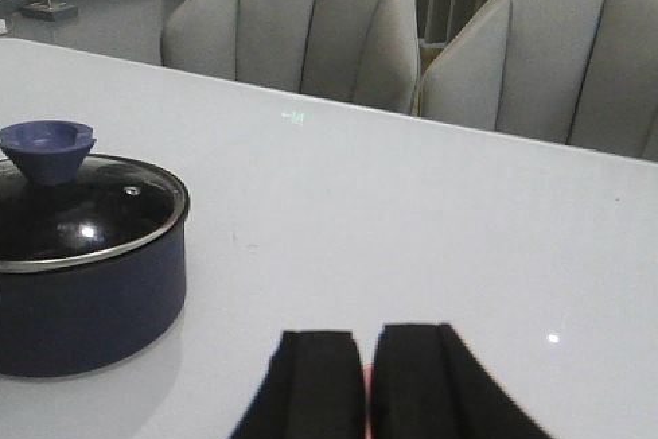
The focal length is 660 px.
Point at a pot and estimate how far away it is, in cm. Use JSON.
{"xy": [55, 257], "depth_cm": 38.4}
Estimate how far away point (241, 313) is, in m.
0.49
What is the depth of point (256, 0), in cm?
116.0
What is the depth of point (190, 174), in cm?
69.4
